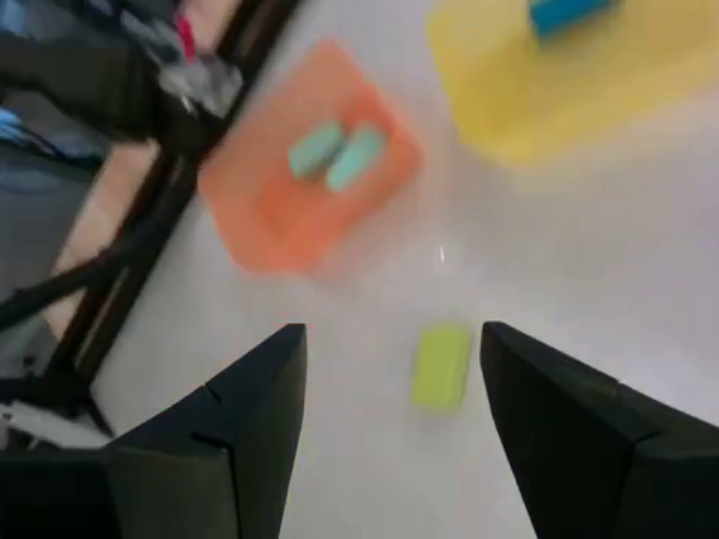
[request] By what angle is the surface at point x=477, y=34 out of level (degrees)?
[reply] Approx. 88°.
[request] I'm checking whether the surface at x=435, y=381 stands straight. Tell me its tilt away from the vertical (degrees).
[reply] Approx. 82°.
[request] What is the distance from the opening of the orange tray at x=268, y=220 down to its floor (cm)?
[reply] Approx. 6.3 cm.
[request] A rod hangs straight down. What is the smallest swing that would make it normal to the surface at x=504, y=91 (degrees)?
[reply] Approx. 1°.
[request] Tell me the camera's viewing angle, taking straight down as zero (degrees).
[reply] Approx. 31°.
